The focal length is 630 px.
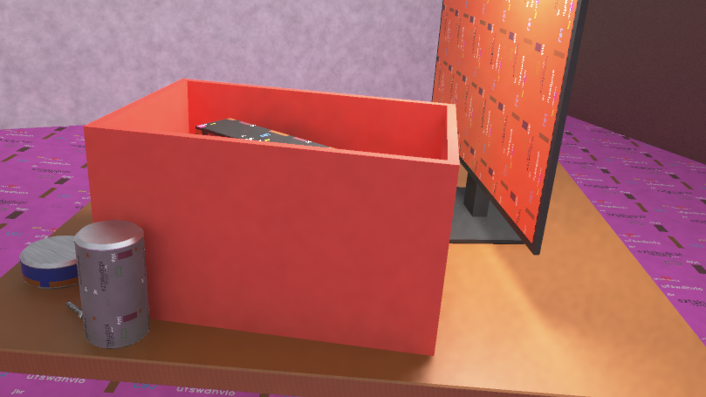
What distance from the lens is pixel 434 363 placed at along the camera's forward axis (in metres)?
0.672

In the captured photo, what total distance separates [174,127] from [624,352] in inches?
24.59

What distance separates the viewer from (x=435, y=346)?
70.0 centimetres

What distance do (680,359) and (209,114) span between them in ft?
2.193

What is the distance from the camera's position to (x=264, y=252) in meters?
0.665

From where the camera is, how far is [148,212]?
26.24 inches

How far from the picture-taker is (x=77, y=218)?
3.115 ft

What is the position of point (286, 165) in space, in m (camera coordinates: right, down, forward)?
(-0.066, -0.033, 0.626)

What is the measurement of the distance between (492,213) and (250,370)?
54.5 cm

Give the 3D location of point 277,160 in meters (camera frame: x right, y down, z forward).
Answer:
(-0.075, -0.038, 0.625)

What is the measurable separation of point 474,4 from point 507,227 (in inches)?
14.18

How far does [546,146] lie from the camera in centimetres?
72.2

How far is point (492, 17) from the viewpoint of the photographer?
0.916 metres

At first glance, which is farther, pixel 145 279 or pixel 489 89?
pixel 489 89

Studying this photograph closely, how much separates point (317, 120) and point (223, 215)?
257mm

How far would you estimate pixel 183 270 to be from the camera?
0.687 m

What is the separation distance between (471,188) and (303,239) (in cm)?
45.7

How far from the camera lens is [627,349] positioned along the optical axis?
28.26 inches

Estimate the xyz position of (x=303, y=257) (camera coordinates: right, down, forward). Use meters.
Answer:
(-0.052, 0.062, 0.661)
